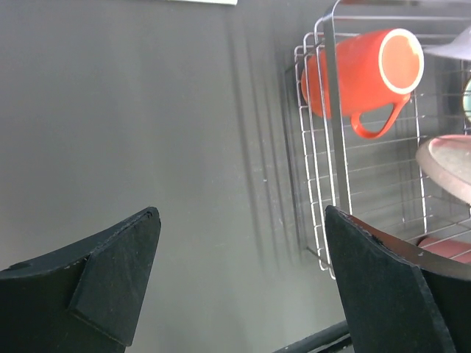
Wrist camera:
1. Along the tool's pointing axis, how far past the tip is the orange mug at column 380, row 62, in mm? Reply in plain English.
Depth-wise, along the approach, the orange mug at column 380, row 62 lies in front of the fingers by 159 millimetres.
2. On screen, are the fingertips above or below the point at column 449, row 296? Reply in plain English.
The fingertips appear above the point at column 449, row 296 in the image.
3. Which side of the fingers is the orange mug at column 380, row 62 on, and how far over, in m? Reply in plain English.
With respect to the gripper tips, the lateral displacement of the orange mug at column 380, row 62 is 0.122 metres right.
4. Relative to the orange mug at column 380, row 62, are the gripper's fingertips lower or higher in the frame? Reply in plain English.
The gripper's fingertips are lower in the frame.
